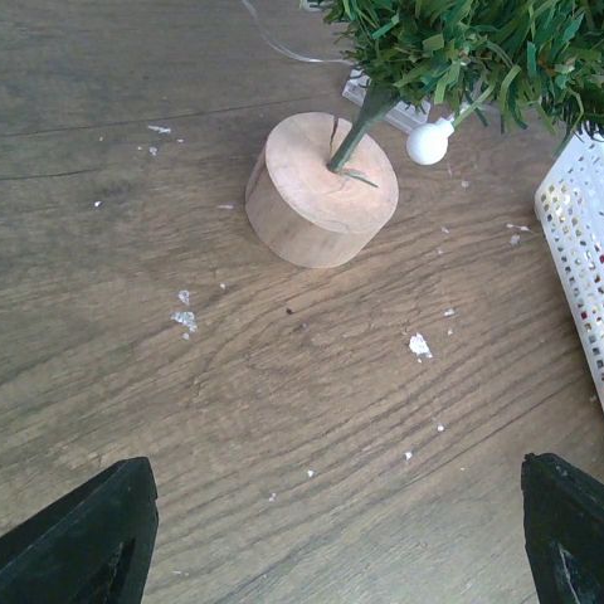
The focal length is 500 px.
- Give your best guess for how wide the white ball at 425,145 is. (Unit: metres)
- 0.018 metres
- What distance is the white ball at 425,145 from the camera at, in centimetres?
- 18.6 centimetres
